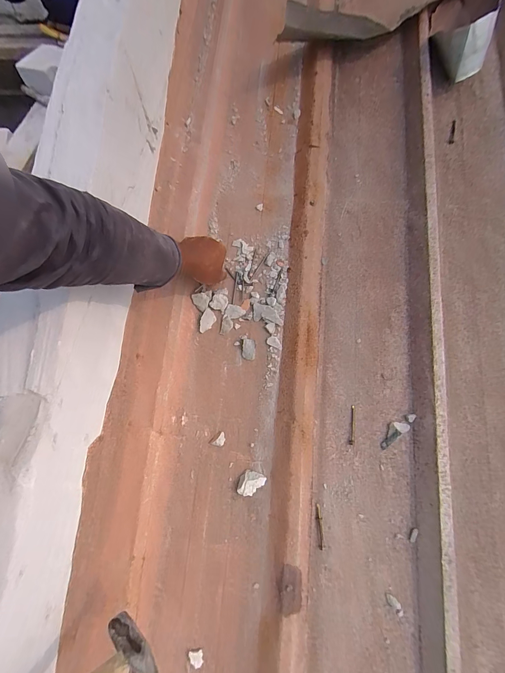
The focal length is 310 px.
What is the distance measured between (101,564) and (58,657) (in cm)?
10.3

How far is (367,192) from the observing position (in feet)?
2.440

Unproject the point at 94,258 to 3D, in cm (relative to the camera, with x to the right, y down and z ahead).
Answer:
(-16.4, -8.1, 32.9)

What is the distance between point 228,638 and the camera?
53.9cm

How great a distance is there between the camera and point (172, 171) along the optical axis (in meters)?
0.728

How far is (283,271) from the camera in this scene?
0.688 meters

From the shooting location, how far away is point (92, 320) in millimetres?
460

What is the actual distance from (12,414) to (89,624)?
0.343 m

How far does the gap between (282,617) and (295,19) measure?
1.119m

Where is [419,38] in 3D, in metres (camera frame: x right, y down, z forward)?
(0.401, -0.715, 0.755)

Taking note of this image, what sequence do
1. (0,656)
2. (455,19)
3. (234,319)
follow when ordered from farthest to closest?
(455,19), (234,319), (0,656)

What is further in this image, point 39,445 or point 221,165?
point 221,165

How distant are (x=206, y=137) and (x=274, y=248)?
1.096ft

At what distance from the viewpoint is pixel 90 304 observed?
0.452 m

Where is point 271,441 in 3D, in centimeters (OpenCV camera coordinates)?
(3.7, 20.1, 60.6)

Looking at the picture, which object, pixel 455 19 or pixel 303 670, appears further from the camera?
pixel 455 19

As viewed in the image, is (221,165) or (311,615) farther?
(221,165)

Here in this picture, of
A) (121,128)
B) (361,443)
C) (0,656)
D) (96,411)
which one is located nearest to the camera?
(0,656)

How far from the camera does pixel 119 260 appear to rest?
348 mm

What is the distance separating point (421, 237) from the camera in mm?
672

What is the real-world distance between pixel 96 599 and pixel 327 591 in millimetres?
374

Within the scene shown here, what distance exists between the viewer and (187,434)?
0.613 meters

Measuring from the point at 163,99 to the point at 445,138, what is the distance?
0.660 meters
